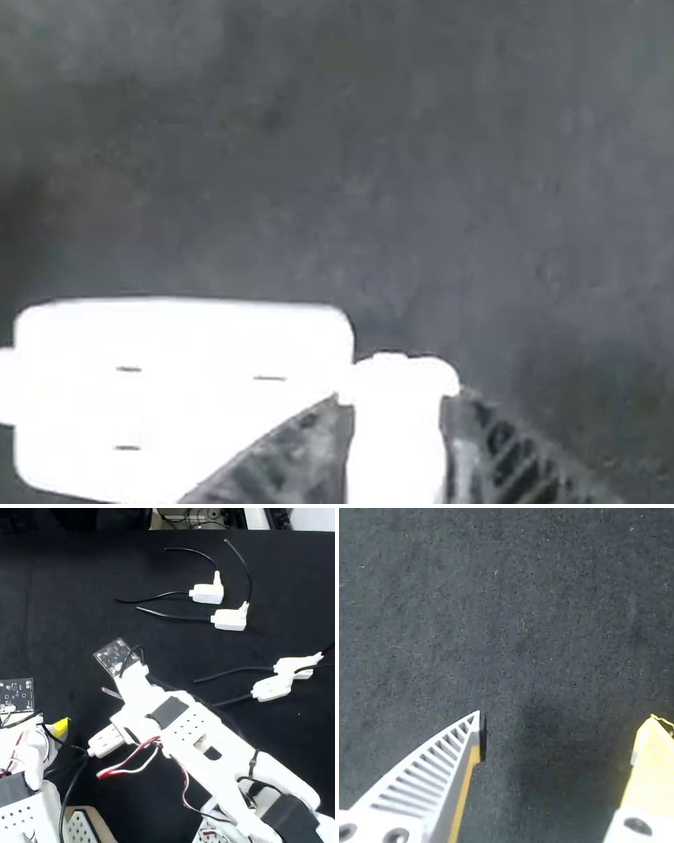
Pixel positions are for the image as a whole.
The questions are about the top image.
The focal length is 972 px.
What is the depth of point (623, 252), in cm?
15.6
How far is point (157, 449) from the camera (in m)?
0.14
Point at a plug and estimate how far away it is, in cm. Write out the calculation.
Location: (395, 453)
Opposite edges: (348, 479), (446, 490)
Size in the image = sqrt((446 - 348)**2 + (490 - 479)**2) = 99 px
True size ~ 1.2 cm
Depth = focal length * true size / size in the image = 972 * 1.2 / 99 = 11.8 cm
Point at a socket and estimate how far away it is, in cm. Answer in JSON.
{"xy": [170, 395], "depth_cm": 14.4}
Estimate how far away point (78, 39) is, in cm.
16.0
